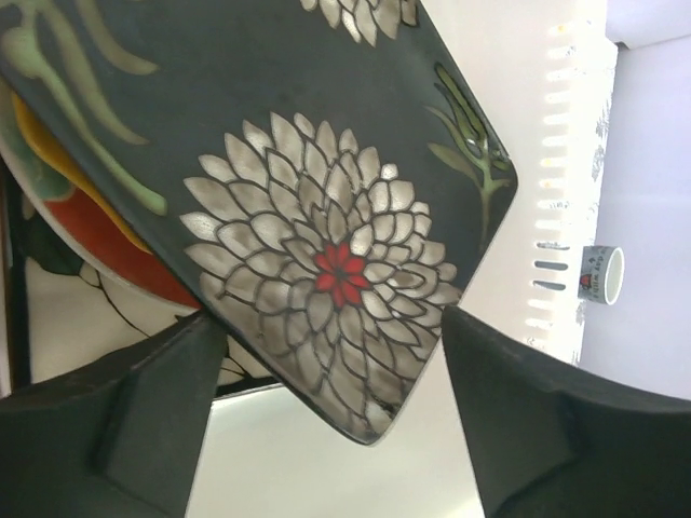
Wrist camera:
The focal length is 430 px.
Using depth, how far is point <641, 163> from point <320, 236>, in meters? Reply in plain English. That's roughly 0.713 meters.
How far do you reckon point <435, 113> is from point <641, 490>, in meters? Reply in plain English. They're about 0.206 meters apart.
Distance, point <228, 438> to point <120, 140>, in meters? Reply in plain English. Estimated: 0.184 meters.
